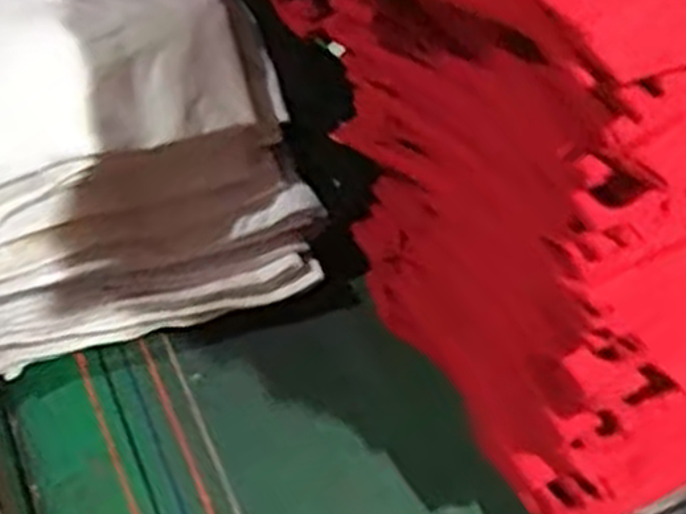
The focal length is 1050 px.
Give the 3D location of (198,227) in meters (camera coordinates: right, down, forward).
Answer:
(-0.097, -0.019, 0.697)

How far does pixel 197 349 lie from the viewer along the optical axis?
0.738 m

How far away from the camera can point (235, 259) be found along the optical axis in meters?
0.722

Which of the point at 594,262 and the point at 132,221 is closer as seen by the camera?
the point at 594,262

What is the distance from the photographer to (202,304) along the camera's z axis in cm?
72.5

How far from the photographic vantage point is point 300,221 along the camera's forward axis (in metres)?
0.730

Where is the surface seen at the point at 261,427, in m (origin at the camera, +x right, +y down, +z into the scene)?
(-0.056, 0.116, 0.713)

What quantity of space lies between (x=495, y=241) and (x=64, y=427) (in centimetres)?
32.2

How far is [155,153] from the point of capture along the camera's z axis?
0.647m

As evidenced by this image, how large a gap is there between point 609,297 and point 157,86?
0.290 meters

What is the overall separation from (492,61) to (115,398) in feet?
1.203

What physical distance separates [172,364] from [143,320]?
38 mm

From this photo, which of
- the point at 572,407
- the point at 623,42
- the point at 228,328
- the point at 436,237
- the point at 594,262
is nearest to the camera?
the point at 623,42

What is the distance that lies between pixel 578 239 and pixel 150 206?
28.3cm

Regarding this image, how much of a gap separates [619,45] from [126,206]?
0.364m

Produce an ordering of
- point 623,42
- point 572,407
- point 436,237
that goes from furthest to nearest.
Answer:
point 436,237
point 572,407
point 623,42

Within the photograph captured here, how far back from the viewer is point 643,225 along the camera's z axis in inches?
20.06

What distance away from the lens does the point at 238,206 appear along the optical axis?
70.5cm

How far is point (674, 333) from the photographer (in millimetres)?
566

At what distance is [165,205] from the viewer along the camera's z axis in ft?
2.218

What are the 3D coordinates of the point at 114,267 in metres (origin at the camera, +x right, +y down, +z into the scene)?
(-0.151, 0.007, 0.681)

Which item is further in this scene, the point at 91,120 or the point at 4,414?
the point at 4,414

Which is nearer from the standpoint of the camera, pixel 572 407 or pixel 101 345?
pixel 572 407
